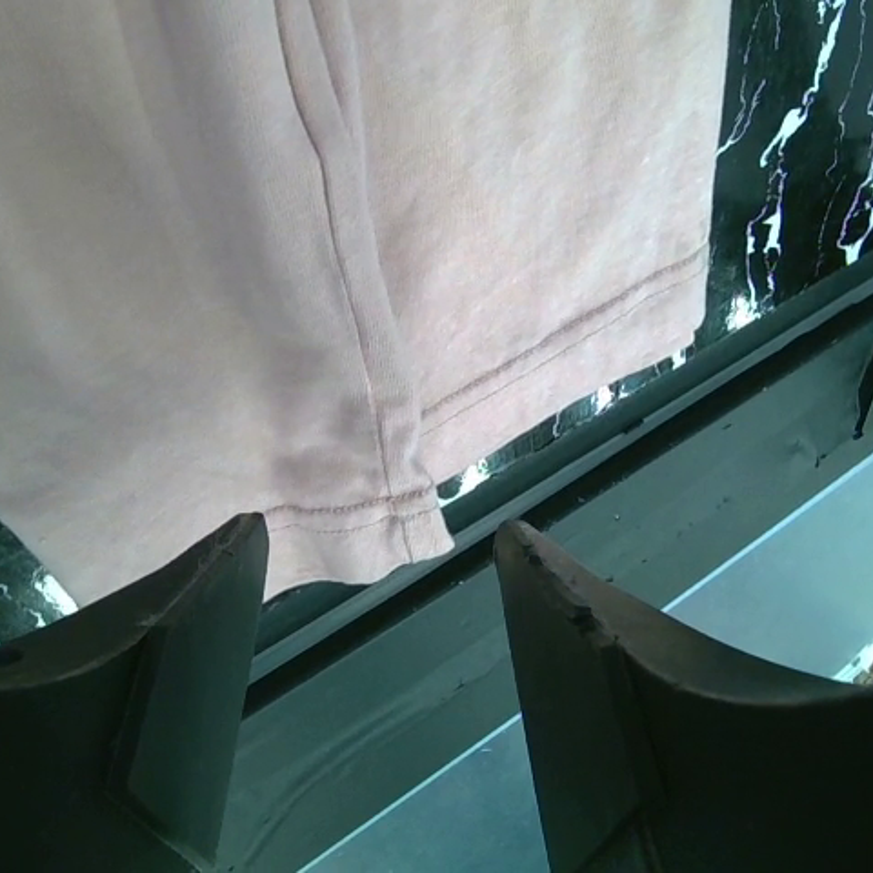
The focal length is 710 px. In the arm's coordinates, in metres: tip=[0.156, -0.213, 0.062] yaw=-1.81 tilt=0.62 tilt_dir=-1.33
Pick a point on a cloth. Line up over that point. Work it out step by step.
Cloth: pixel (188, 264)
Spot straight below the gripper: (291, 436)
Error right in the image ~ -0.019 m
Error up in the image ~ 0.048 m
Image right, in the arm's axes = (cos(yaw), sin(yaw)) = (cos(-1.81), sin(-1.81)) = (-0.237, -0.972)
Image up, in the arm's axes = (-sin(yaw), cos(yaw)) = (0.972, -0.237)
Move = error right * image right + error up * image up = -0.019 * (-0.237, -0.972) + 0.048 * (0.972, -0.237) = (0.051, 0.007) m
New position = tip + move = (0.156, -0.213) + (0.051, 0.007) = (0.207, -0.206) m
Length of the move = sqrt(0.051**2 + 0.007**2) = 0.051 m
Already lined up (within 0.02 m)? 0.051 >= 0.02, so no
